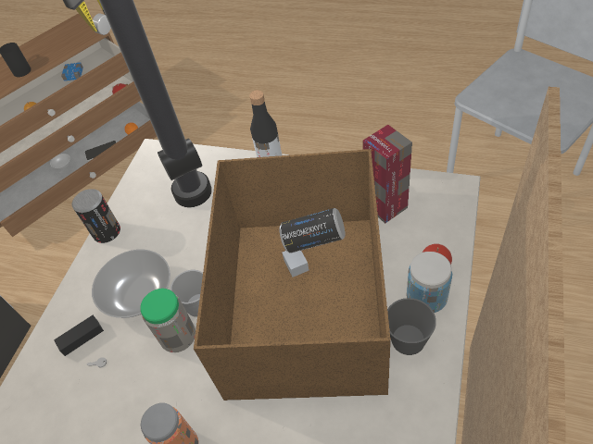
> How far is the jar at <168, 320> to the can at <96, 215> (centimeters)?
34.7
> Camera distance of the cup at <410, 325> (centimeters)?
108.5
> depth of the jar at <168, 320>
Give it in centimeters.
101.7
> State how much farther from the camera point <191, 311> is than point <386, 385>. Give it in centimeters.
14.8
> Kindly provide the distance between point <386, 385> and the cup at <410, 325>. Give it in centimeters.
15.1
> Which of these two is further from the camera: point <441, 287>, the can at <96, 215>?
can at <96, 215>
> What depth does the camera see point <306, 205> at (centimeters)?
121.4
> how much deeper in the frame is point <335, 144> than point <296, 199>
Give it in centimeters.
147.4
